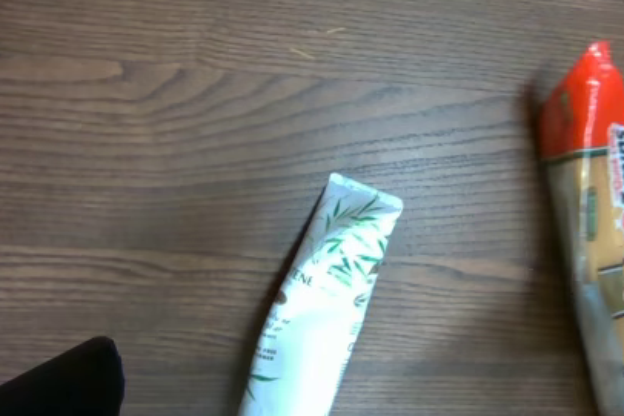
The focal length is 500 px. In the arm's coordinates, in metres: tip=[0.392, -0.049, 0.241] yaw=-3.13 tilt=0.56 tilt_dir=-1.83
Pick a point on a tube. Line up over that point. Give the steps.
Tube: at (312, 326)
Spot straight below the gripper: (320, 274)
Gap right in the image ≈ -0.003 m
Gap up in the image ≈ -0.031 m
Image right, in the arm's axes = (cos(yaw), sin(yaw)) = (cos(-3.13), sin(-3.13)) = (-1.000, -0.012)
Image up, in the arm's axes = (-sin(yaw), cos(yaw)) = (0.012, -1.000)
Move = gap right * image right + gap up * image up = -0.003 * (-1.000, -0.012) + (-0.031) * (0.012, -1.000) = (0.003, 0.031) m
New position = tip + move = (0.392, -0.049) + (0.003, 0.031) = (0.395, -0.018) m
Distance to move = sqrt(0.003^2 + 0.031^2) = 0.031 m
Lined up before moving (within 0.02 m)? 0.031 >= 0.02, so no
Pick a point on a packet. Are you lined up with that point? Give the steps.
Packet: at (586, 111)
Spot straight below the gripper: (320, 274)
Gap right in the image ≈ 0.157 m
Gap up in the image ≈ 0.098 m
Image right, in the arm's axes = (cos(yaw), sin(yaw)) = (cos(-3.13), sin(-3.13)) = (-1.000, -0.012)
Image up, in the arm's axes = (-sin(yaw), cos(yaw)) = (0.012, -1.000)
Move = gap right * image right + gap up * image up = 0.157 * (-1.000, -0.012) + 0.098 * (0.012, -1.000) = (-0.156, -0.100) m
New position = tip + move = (0.392, -0.049) + (-0.156, -0.100) = (0.236, -0.149) m
Distance to move = sqrt((-0.156)^2 + (-0.100)^2) = 0.185 m
Lined up (within 0.02 m)? 0.185 >= 0.02, so no
